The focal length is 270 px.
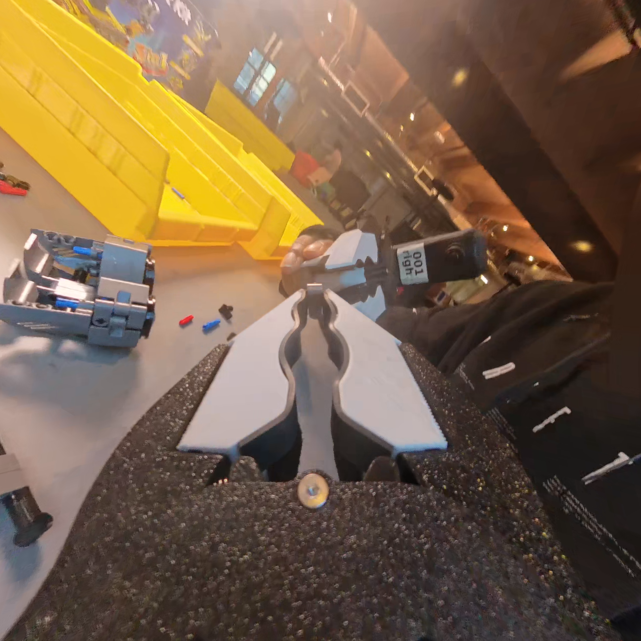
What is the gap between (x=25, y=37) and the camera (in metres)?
0.214

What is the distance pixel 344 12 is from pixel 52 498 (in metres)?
5.737

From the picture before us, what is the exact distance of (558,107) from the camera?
9.523ft

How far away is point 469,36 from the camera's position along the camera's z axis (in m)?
2.835

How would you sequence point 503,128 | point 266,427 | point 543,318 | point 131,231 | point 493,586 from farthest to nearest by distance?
point 503,128 → point 543,318 → point 131,231 → point 266,427 → point 493,586

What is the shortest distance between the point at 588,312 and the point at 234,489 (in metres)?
0.406

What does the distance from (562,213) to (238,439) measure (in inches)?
198.19

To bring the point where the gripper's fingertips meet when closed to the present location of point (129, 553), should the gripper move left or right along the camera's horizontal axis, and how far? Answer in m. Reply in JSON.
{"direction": "left", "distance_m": 0.031}

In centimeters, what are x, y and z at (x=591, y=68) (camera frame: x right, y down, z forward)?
(251.5, -234.5, 250.0)

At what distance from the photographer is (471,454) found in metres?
0.063

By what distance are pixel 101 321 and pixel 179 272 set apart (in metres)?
0.145

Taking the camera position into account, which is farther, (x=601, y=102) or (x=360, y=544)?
(x=601, y=102)

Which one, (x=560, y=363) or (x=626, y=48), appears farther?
(x=626, y=48)

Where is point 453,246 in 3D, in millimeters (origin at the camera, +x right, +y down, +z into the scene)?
(122, -68, 246)

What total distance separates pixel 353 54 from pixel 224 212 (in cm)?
547.0

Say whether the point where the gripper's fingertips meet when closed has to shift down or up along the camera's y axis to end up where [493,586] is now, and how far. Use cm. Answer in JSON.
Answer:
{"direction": "down", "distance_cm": 5.5}

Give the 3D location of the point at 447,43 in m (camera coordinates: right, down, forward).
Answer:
(1.417, -3.089, 3.000)

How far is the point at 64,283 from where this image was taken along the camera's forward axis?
17.2cm

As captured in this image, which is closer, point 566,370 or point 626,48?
point 566,370

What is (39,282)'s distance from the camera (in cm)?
16.7

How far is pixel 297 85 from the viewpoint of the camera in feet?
14.258

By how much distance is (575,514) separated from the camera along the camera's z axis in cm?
19.6

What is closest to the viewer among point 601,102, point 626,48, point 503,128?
point 626,48

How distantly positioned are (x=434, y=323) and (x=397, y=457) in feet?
1.354

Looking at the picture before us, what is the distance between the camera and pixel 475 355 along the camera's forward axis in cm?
34.1

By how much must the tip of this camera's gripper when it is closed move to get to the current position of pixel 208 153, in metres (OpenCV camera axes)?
(-0.171, -0.240, 0.256)

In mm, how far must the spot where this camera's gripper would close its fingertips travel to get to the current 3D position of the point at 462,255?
163
